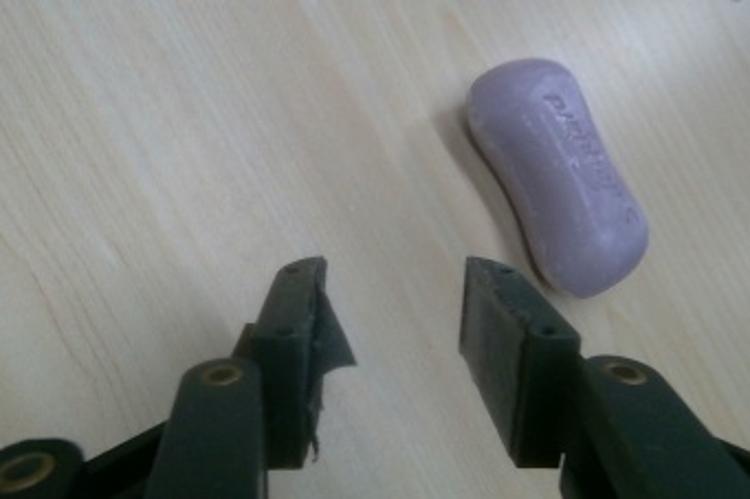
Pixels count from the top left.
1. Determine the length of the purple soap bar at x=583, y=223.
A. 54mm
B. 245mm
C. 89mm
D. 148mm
C
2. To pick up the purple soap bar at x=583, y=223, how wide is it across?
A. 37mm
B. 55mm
A
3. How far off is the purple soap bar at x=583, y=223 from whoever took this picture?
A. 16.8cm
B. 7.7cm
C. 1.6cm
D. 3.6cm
A
